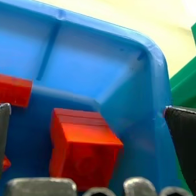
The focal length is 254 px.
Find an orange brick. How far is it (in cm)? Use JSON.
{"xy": [82, 146], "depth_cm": 13.2}
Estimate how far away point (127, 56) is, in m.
0.152
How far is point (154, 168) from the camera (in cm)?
11.6
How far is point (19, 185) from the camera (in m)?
0.052
